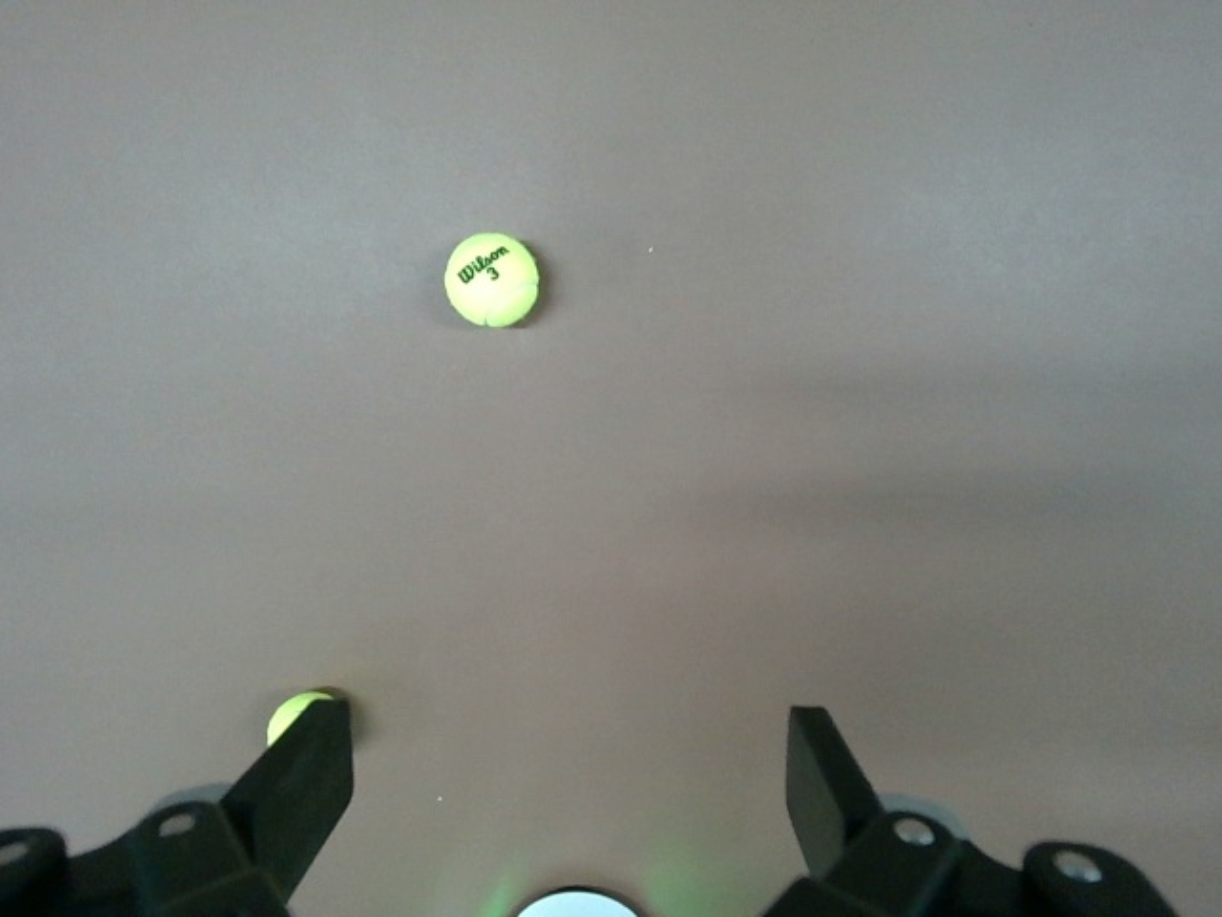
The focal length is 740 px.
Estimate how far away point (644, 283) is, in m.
0.586
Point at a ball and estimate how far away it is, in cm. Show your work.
Pixel: (489, 272)
Edges: (445, 279), (539, 279)
Span in the image = 539 − 445 = 94 px
Real span ≈ 6.7 cm
Distance from the camera = focal length × real span / span in the image = 740 × 6.7 / 94 = 52.7 cm
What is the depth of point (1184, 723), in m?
0.664
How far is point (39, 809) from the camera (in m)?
0.696
